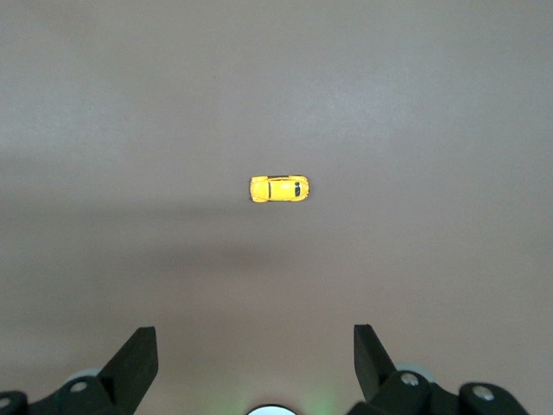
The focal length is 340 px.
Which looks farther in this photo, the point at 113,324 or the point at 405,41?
the point at 113,324

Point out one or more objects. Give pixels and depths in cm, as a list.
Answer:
- car [278,188]: 58.3 cm

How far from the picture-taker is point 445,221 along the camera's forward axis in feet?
2.03

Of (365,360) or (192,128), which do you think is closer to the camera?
(365,360)

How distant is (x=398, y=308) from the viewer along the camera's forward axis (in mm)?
651

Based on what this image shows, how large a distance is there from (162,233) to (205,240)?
0.09 m

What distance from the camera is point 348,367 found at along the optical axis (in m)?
0.68

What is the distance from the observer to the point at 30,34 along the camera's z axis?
1.984 ft

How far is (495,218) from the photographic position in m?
0.61

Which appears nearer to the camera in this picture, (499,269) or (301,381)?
(499,269)

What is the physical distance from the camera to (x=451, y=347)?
0.66m

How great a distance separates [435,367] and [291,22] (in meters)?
0.71

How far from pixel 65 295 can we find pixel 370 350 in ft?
2.47

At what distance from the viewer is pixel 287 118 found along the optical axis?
60.5cm

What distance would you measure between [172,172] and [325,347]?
461 millimetres

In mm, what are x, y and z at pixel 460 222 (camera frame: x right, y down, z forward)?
(337, 25, 616)

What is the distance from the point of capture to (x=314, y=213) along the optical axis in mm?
632

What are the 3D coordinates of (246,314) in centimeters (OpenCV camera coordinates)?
(-6.4, 21.2, 67.4)
